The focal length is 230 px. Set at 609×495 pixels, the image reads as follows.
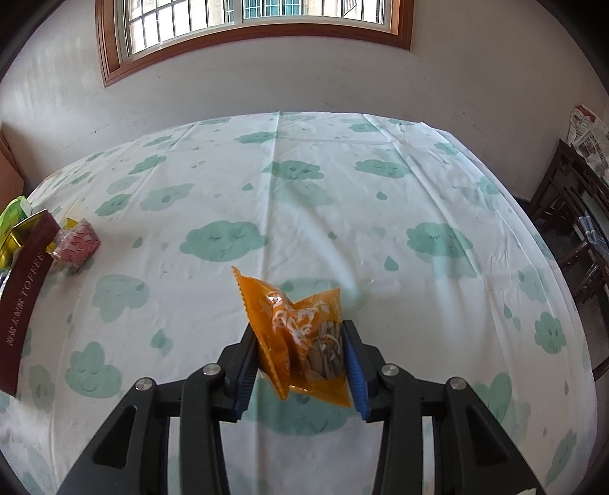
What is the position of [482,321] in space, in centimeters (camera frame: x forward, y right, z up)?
(13.1, 13.6, -4.4)

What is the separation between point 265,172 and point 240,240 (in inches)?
4.10

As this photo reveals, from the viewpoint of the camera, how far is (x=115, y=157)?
13.37 inches

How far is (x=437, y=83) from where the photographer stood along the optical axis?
0.741 meters

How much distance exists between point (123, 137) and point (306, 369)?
1.524 meters

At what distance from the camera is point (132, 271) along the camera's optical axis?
16.1 centimetres

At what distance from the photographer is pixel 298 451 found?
0.092 m

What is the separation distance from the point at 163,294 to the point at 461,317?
21.6cm

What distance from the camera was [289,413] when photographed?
10.5 centimetres

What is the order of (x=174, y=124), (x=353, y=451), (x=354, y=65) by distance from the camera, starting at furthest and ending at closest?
(x=174, y=124) → (x=354, y=65) → (x=353, y=451)

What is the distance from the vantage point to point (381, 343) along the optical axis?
0.129 m

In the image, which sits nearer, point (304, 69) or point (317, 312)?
point (317, 312)

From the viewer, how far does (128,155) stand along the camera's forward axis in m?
0.331

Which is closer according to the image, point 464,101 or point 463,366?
point 463,366

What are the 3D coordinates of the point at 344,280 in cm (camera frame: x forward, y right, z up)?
(15.7, 3.0, -1.2)

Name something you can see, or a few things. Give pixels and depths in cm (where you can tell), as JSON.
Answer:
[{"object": "yellow packet", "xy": [72, 225]}, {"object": "orange snack packet", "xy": [296, 327], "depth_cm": 9.6}, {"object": "pink wrapped snack", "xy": [75, 244]}]

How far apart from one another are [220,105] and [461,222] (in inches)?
44.54

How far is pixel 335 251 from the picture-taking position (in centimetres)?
17.3
